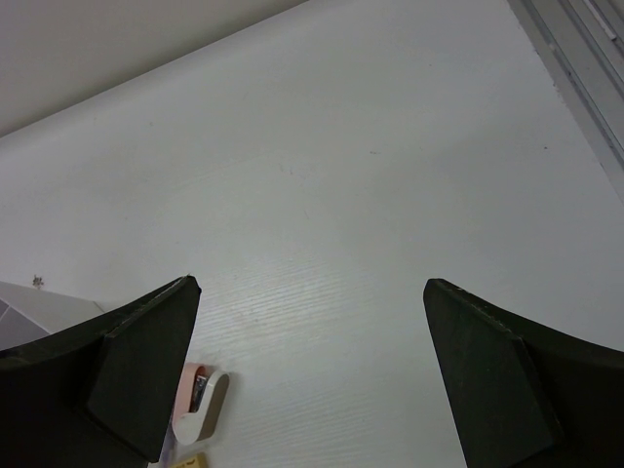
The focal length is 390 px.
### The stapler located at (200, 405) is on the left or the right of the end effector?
left

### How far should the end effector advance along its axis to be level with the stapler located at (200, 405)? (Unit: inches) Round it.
1 inch

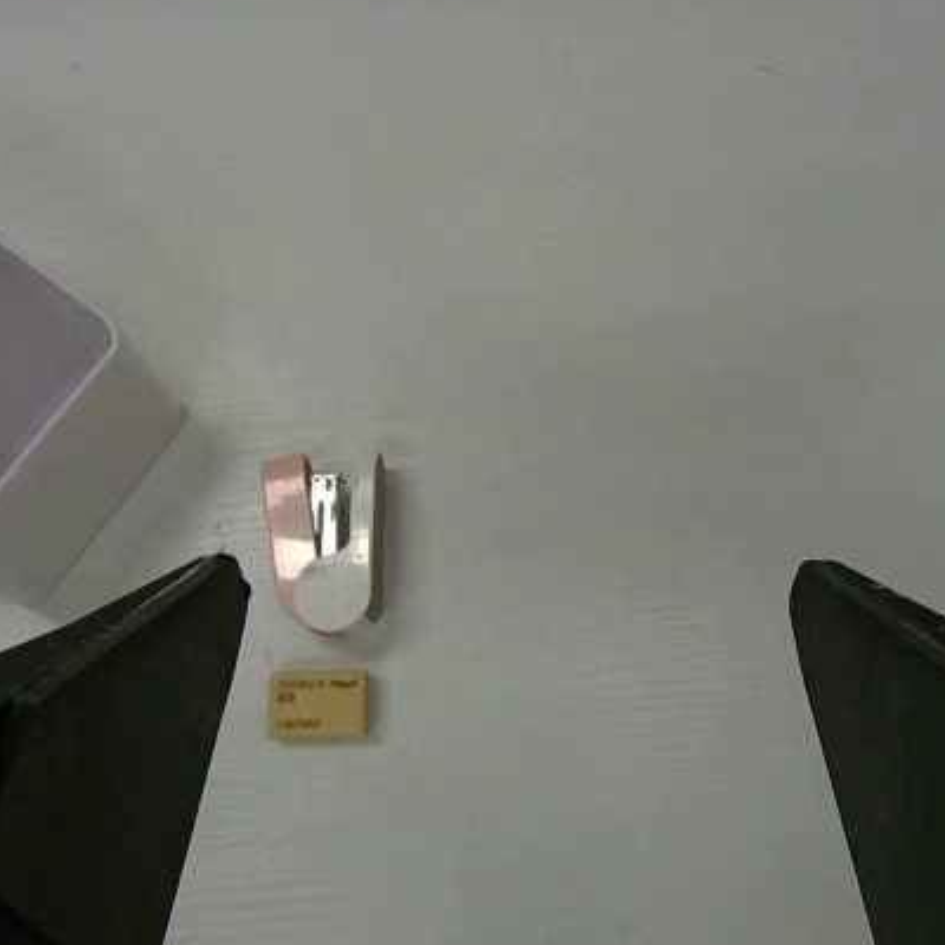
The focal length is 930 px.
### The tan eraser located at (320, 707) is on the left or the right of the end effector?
left

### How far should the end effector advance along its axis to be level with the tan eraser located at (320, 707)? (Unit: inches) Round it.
2 inches

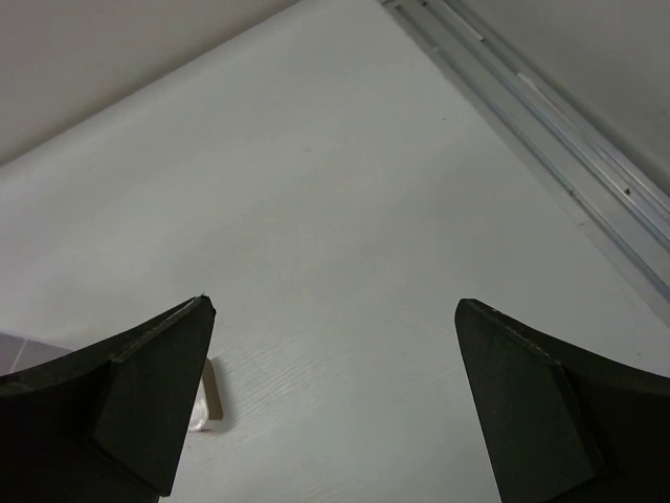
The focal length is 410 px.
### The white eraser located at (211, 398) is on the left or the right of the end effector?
left

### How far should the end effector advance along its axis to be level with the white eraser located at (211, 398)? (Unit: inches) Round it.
2 inches

